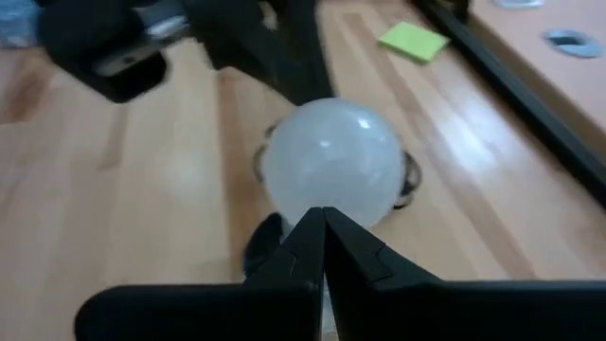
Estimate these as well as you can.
- What's the depth to the spot at pixel (30, 313)?
(A) 21.2 inches
(B) 13.1 inches
(C) 8.1 inches
- C
- What's the camera's distance to the spot at pixel (377, 16)?
(A) 18.9 inches
(B) 11.2 inches
(C) 6.7 inches
(D) 31.8 inches
- A
- How far does the spot at pixel (257, 131) sit from the spot at pixel (67, 104)?
(A) 5.5 inches
(B) 8.1 inches
(C) 3.8 inches
(D) 11.7 inches
- B
